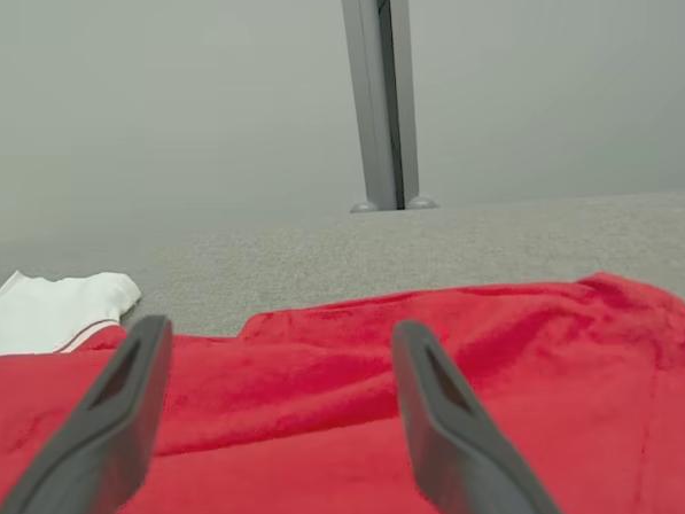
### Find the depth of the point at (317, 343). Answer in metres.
The point at (317, 343) is at a depth of 0.234 m.

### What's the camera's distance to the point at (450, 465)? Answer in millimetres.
From the lens, the point at (450, 465) is about 78 mm away.

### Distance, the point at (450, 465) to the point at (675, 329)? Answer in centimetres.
The straight-line distance between the point at (450, 465) and the point at (675, 329) is 18.0 cm.

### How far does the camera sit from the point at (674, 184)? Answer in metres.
The z-distance from the camera to the point at (674, 184) is 0.642 m.

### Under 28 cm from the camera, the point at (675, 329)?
yes

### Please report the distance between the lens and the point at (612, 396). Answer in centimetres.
From where the picture was taken, the point at (612, 396) is about 20.7 cm away.

